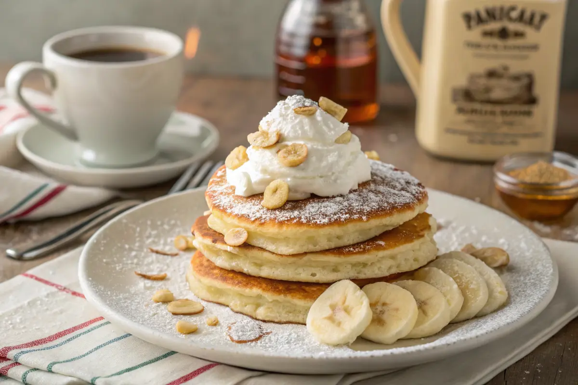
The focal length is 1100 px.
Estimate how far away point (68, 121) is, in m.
0.809
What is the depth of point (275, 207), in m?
0.583
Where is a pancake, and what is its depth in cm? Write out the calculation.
Location: (330, 261)
Edge pixels: (207, 258), (436, 251)
Span in pixels = √((436 − 207)² + (258 − 251)²) = 229 px
True span ≈ 12.2 cm
Distance from the camera = focal length × true span / span in pixels = 1100 × 12.2 / 229 = 58.6 cm
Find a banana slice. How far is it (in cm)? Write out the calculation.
Location: (488, 277)
Edge pixels: (460, 251), (502, 304)
Span in pixels = √((502 − 460)² + (304 − 251)²) = 68 px
True span ≈ 3.6 cm
Distance from the camera = focal length × true span / span in pixels = 1100 × 3.6 / 68 = 58.2 cm
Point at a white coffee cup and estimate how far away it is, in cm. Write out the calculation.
Location: (108, 92)
Edge pixels: (6, 82), (177, 97)
Span in pixels = √((177 − 6)² + (97 − 82)²) = 172 px
True span ≈ 12.5 cm
Distance from the camera = focal length × true span / span in pixels = 1100 × 12.5 / 172 = 79.9 cm
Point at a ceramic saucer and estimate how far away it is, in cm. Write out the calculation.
Location: (162, 169)
Edge pixels: (28, 160), (216, 147)
Span in pixels = √((216 − 28)² + (160 − 147)²) = 188 px
True span ≈ 14.2 cm
Distance from the camera = focal length × true span / span in pixels = 1100 × 14.2 / 188 = 83.1 cm
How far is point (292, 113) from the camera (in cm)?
61.0
